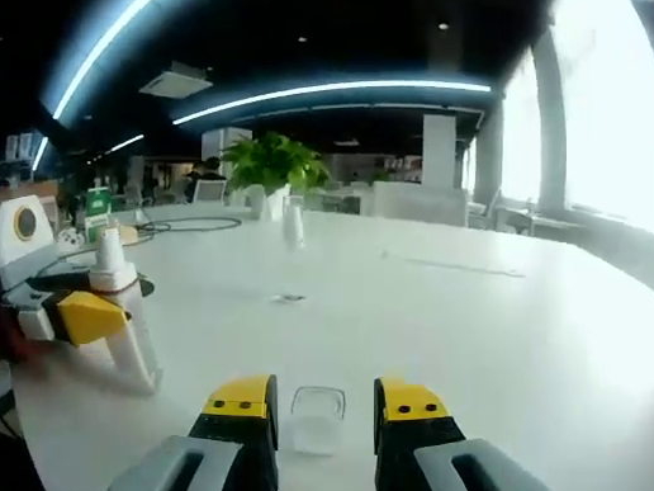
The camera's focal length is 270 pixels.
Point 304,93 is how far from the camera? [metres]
3.83 metres.
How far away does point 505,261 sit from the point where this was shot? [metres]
0.52 metres.
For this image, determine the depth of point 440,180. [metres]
4.48 metres.
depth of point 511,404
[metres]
0.13 metres.
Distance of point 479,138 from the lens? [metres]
4.16 metres.
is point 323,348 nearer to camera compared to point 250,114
Yes.
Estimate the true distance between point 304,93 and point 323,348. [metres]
4.43 metres.
